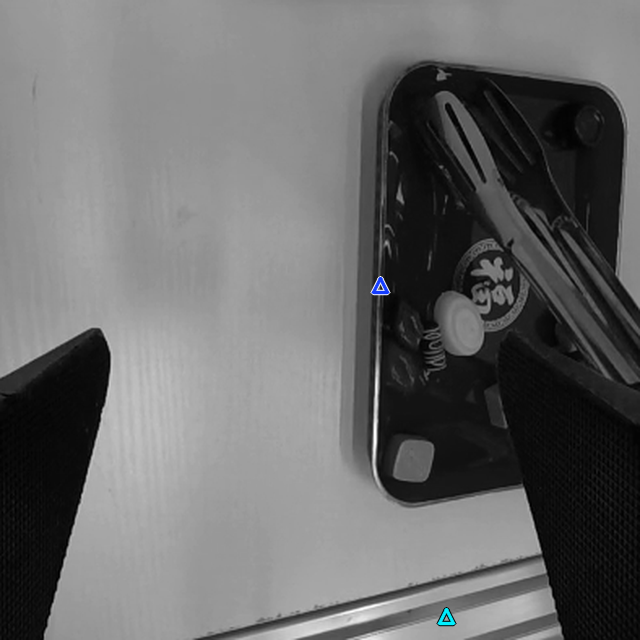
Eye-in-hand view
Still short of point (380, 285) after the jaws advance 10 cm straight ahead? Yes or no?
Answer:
yes
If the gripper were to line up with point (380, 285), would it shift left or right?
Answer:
right
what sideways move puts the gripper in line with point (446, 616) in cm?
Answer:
right 8.2 cm
